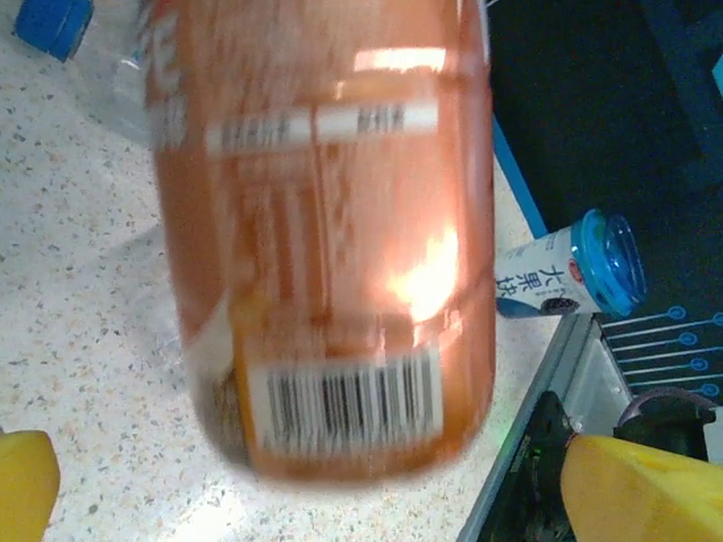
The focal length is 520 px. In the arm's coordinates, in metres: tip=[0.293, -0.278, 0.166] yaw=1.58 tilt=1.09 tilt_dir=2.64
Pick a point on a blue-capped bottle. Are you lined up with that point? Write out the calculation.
Blue-capped bottle: at (61, 21)
Where the gripper would land if lowered vertically: (307, 463)
Gap right in the picture ~ -0.041 m
Gap up in the picture ~ 0.176 m
Picture right, in the arm's axes = (cos(yaw), sin(yaw)) = (cos(1.58), sin(1.58)) = (-0.009, 1.000)
Picture up, in the arm's axes = (-sin(yaw), cos(yaw)) = (-1.000, -0.009)
Move = gap right * picture right + gap up * picture up = -0.041 * (-0.009, 1.000) + 0.176 * (-1.000, -0.009) = (-0.176, -0.043) m
Target = tip + move = (0.293, -0.278) + (-0.176, -0.043) = (0.117, -0.321) m
Distance to move = sqrt((-0.176)**2 + (-0.043)**2) = 0.181 m
Lined up (within 0.02 m)? 0.181 >= 0.02, so no
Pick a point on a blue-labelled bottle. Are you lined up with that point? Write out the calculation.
Blue-labelled bottle: at (583, 268)
Where the gripper would land if lowered vertically: (307, 463)
Gap right in the picture ~ 0.341 m
Gap up in the picture ~ 0.164 m
Picture right, in the arm's axes = (cos(yaw), sin(yaw)) = (cos(1.58), sin(1.58)) = (-0.009, 1.000)
Picture up, in the arm's axes = (-sin(yaw), cos(yaw)) = (-1.000, -0.009)
Move = gap right * picture right + gap up * picture up = 0.341 * (-0.009, 1.000) + 0.164 * (-1.000, -0.009) = (-0.167, 0.340) m
Target = tip + move = (0.293, -0.278) + (-0.167, 0.340) = (0.126, 0.062) m
Distance to move = sqrt((-0.167)**2 + 0.340**2) = 0.379 m
Lined up (within 0.02 m)? 0.379 >= 0.02, so no
